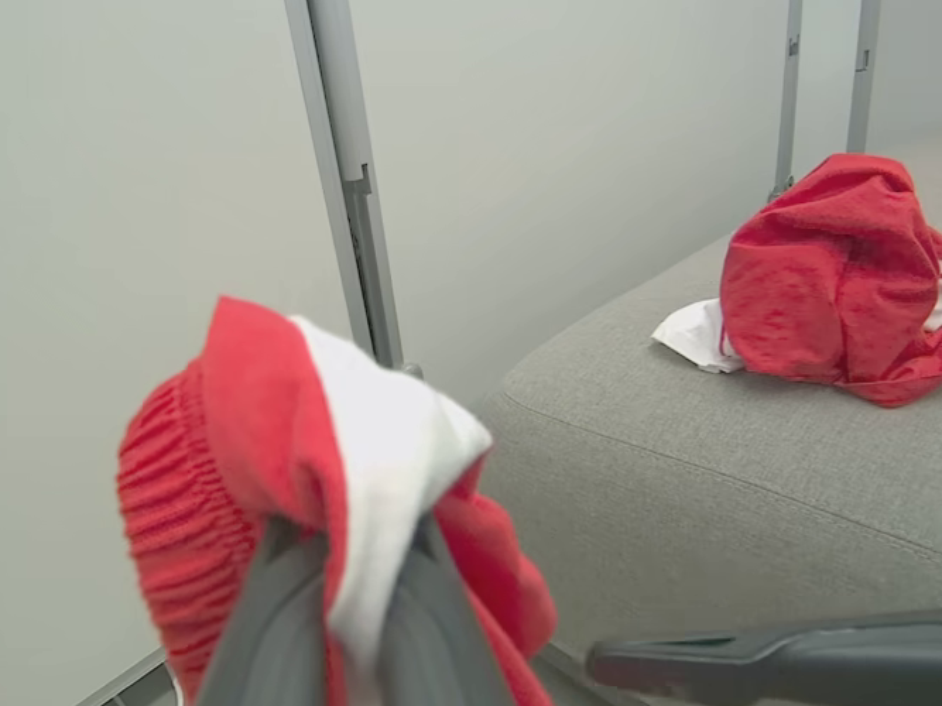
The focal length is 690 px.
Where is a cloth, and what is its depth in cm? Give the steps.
Position in the image: (842, 301)
Edges: (754, 217), (889, 406)
Size in the image = sqrt((889 - 754)^2 + (406 - 217)^2) = 232 px
True size ≈ 15.0 cm
Distance = focal length * true size / size in the image = 690 * 15.0 / 232 = 44.6 cm
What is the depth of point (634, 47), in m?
1.011
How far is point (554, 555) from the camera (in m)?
0.563
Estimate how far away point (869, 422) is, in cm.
42.3
